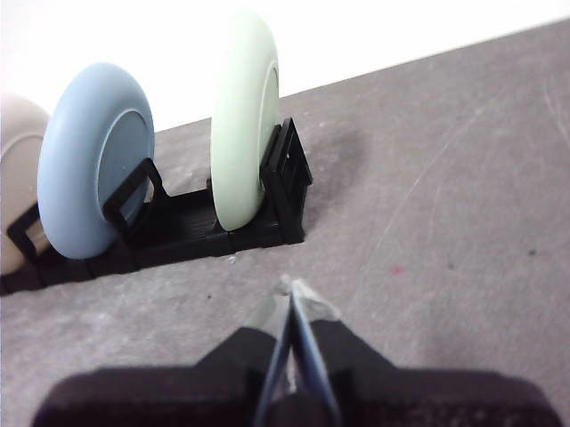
**Quick one: in the hand's frame, is the pale green plate at <243, 125> up or down from the tool line, and how far? In cm, please.**
2.6 up

**Is the yellow plate at <16, 178> leftward or rightward of the gripper?**
left

**L/R offset to the blue plate at <93, 159> from the tips? In cm, please.**
17.0 to the left

**Find the depth of the blue plate at <93, 159>. In cm, please. Digits only.**
34.7

**Which way is the pale green plate at <243, 125> from the gripper, left or right?**
left

**What's the approach distance from the fingertips to the black plate rack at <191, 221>? In cm, please. Digits only.**
31.0

